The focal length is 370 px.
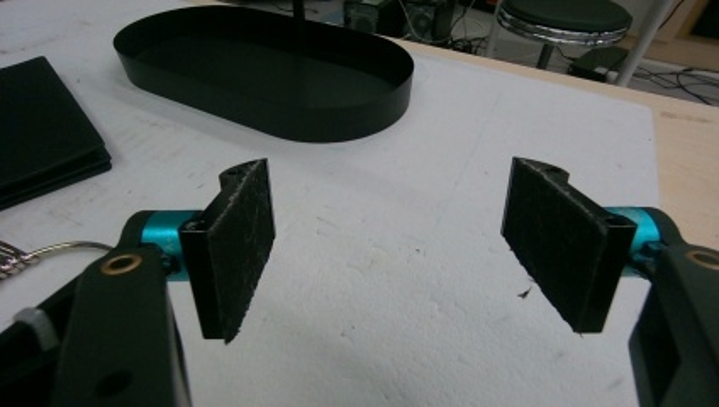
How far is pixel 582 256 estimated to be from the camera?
79 mm

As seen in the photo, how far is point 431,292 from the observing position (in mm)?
186

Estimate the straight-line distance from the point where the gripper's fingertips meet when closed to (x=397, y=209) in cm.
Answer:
11.7

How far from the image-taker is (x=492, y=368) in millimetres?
159

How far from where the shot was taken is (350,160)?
263 millimetres

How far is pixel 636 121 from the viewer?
310mm

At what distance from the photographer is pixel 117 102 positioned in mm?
316

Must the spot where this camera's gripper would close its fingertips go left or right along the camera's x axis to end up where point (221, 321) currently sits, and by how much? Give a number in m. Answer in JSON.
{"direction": "left", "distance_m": 0.038}

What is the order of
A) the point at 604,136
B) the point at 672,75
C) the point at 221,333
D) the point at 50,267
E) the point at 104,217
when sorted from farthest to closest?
the point at 672,75 → the point at 604,136 → the point at 104,217 → the point at 50,267 → the point at 221,333

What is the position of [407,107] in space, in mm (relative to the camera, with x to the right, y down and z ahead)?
(42, -82, 317)

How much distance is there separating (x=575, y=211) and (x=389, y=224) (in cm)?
14.2

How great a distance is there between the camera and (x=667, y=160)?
27.7 centimetres

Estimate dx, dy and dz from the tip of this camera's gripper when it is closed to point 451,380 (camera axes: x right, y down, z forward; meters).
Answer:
(0.030, 0.069, 0.043)

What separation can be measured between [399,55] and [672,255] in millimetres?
307

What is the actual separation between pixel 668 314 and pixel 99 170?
294mm

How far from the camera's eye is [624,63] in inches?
61.58

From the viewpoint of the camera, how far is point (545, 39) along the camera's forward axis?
89.2 centimetres

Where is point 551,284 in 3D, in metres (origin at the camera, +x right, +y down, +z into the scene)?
(0.048, 0.020, 0.091)

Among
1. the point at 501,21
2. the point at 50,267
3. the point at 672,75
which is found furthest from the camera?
the point at 672,75

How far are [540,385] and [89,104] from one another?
1.257ft

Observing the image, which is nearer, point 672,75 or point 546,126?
point 546,126

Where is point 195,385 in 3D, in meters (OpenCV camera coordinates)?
(-0.068, 0.076, 0.152)

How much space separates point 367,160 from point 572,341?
0.163 m

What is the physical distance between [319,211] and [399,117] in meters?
0.120

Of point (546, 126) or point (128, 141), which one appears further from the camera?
point (546, 126)

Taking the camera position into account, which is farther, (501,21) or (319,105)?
(501,21)

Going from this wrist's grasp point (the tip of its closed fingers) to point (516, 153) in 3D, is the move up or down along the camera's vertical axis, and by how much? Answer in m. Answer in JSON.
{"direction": "up", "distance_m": 0.043}
